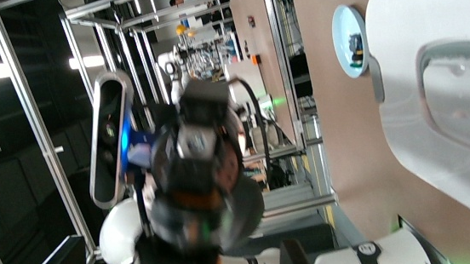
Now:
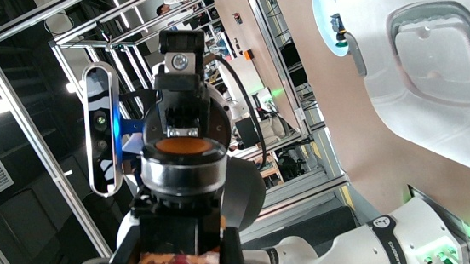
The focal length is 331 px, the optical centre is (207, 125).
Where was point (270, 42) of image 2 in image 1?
[280, 50]
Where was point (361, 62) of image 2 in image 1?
[380, 88]
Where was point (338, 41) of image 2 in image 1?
[353, 61]
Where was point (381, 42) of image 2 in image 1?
[408, 72]
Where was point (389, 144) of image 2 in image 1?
[386, 172]
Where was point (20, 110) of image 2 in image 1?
[20, 78]
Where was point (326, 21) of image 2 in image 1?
[344, 40]
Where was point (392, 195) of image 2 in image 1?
[380, 222]
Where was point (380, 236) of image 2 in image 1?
[363, 262]
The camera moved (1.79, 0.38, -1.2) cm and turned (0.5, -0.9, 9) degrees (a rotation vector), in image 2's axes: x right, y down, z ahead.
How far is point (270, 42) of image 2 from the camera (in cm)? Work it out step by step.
Match in image 1: (280, 50)
Lens distortion: small
With the camera's turn undone = (280, 50) rotated by (-0.5, 0.9, -9) degrees = (273, 42)
Disparity in x = 273 - 270 = 3 px, too small to triangulate
Estimated depth ≈ 209.1 cm
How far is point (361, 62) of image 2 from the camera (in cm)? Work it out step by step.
Match in image 1: (380, 88)
Lens distortion: small
With the camera's turn undone = (380, 88) rotated by (-0.5, 0.9, -9) degrees = (379, 63)
Disparity in x = 379 - 361 = 18 px
Pixels from centre = 379 - 207 = 172 px
Depth = (focal length × move right - pixels from centre × move ahead) / disparity = (331 × 1.79 - 172 × (-1.2)) / 18 = (592.49 - (-206.4)) / 18 = 798.89 / 18 = 44.4 cm
